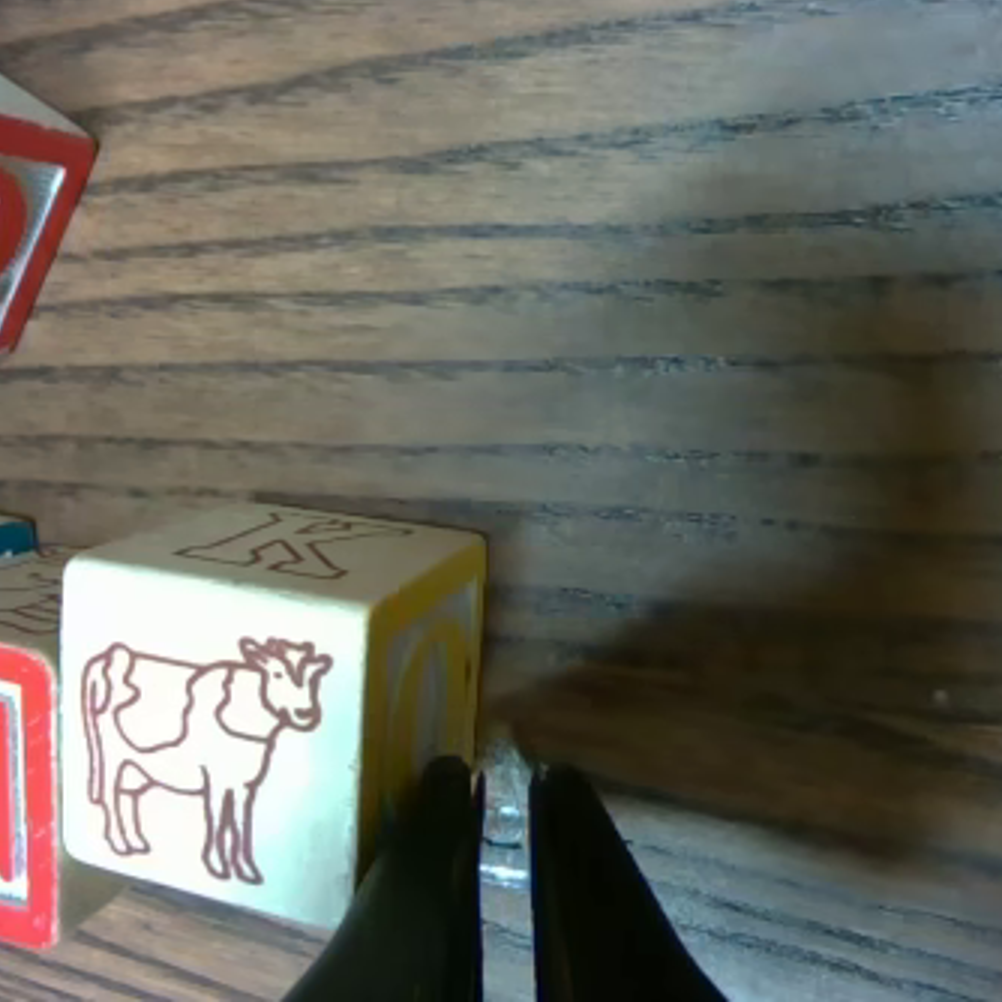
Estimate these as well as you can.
In camera coordinates, the cow cube near <274, 628> has a depth of 8.0 cm.
To fit around the cow cube near <274, 628>, the fingers should spread 3.9 cm.
